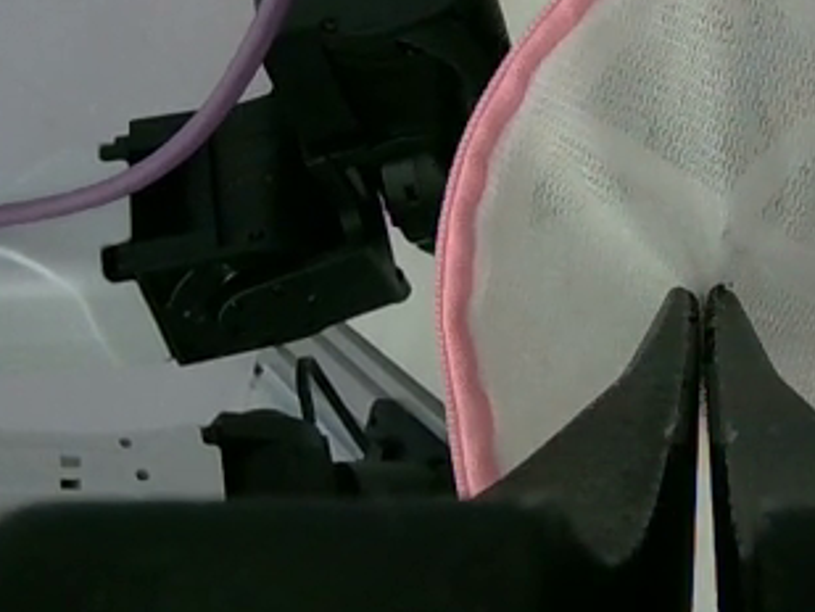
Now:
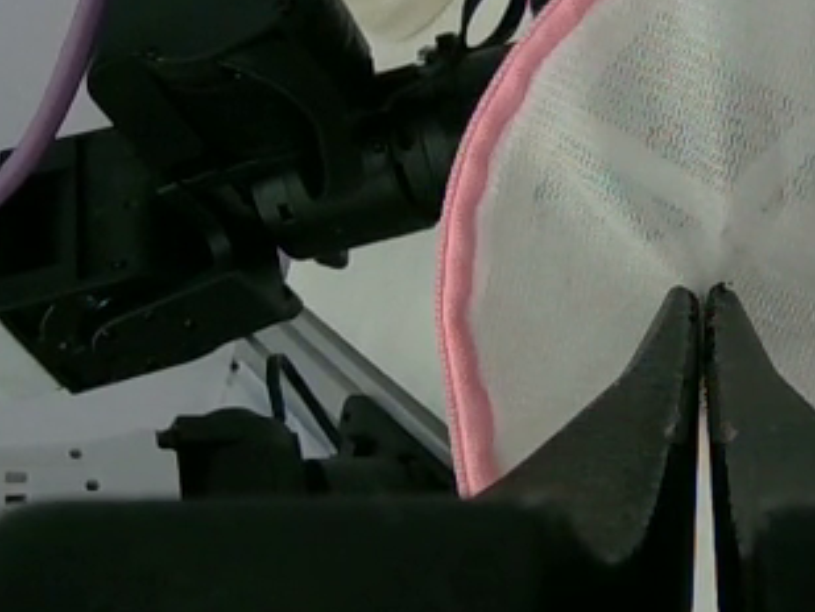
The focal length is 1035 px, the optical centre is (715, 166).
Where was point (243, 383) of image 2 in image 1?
[268, 387]
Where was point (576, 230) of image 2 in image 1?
moved
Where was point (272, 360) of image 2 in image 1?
[300, 363]
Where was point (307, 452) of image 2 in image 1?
[335, 454]
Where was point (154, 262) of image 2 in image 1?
moved
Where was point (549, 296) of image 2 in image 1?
moved
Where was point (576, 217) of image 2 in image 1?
moved
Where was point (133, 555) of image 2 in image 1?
on the gripper
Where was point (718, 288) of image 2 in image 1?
moved
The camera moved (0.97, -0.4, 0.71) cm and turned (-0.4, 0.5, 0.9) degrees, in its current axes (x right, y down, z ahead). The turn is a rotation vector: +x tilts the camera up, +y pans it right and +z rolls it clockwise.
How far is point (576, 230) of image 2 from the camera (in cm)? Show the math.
Same point in image 1: it moved, so can't triangulate
Depth by eye: about 14.8 cm
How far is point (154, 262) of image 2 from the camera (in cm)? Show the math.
Same point in image 1: it moved, so can't triangulate
Depth by eye: about 30.5 cm
